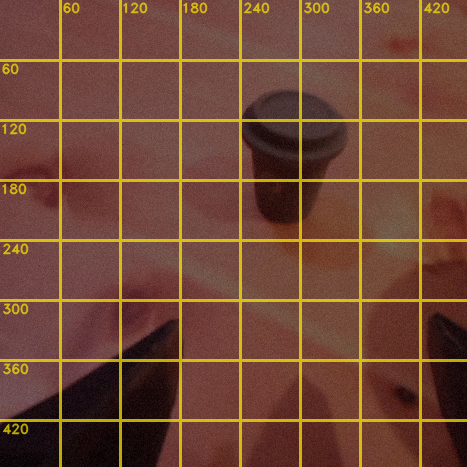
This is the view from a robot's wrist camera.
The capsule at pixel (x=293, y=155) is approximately 3.3cm in width.
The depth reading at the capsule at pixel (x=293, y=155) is 18.0cm.
